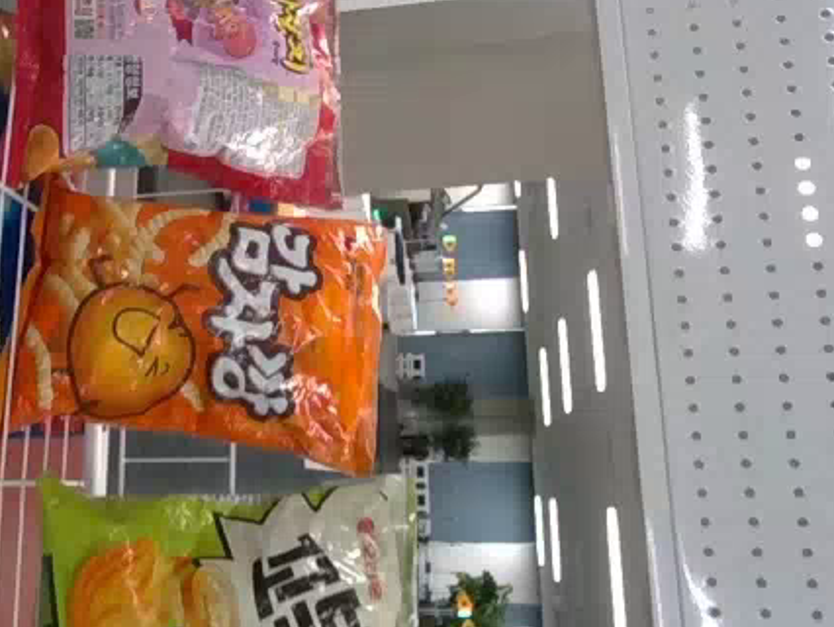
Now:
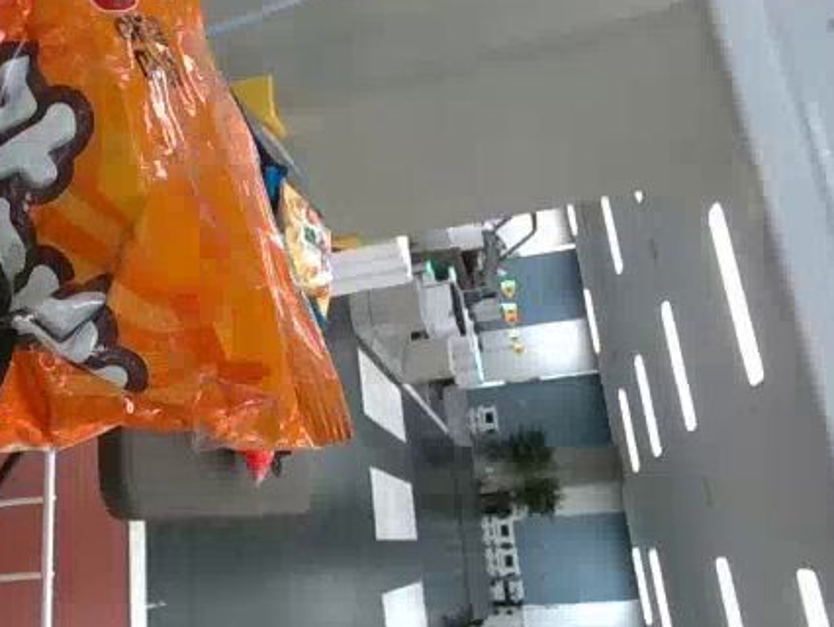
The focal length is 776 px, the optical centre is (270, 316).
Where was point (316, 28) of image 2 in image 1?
hidden
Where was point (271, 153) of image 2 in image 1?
hidden
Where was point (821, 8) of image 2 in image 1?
[659, 167]
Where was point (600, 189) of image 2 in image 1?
[545, 173]
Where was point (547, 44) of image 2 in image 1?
[517, 47]
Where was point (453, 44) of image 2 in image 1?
[437, 37]
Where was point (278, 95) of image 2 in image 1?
hidden
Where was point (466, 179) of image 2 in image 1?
[432, 152]
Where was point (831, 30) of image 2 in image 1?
[661, 179]
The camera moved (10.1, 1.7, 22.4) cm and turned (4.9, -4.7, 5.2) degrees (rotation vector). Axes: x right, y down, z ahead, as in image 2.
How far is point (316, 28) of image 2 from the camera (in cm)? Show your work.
In image 1: hidden, so can't triangulate
Depth by eye: about 155.0 cm
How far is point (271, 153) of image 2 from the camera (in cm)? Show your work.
In image 1: hidden, so can't triangulate
Depth by eye: about 148.0 cm
